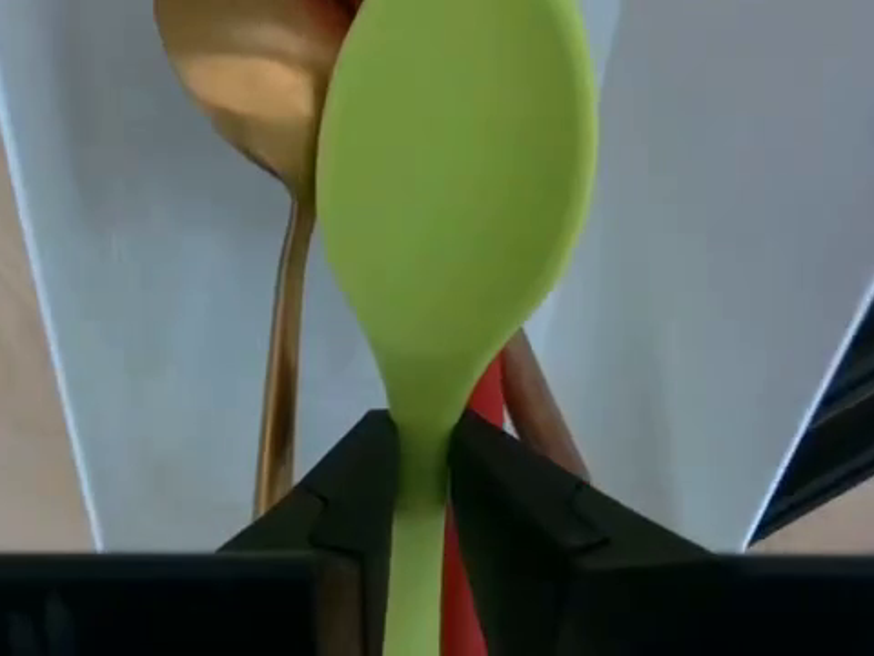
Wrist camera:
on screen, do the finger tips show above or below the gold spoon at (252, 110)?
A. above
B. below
B
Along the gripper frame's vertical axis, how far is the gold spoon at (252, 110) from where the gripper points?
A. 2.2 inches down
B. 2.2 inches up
B
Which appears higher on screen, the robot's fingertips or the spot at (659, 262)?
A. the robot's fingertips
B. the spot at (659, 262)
B
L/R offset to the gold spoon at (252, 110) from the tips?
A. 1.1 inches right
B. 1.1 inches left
B
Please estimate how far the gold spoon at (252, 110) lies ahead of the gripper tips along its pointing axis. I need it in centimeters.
0.6 centimeters
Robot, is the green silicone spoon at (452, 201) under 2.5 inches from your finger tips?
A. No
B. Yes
B
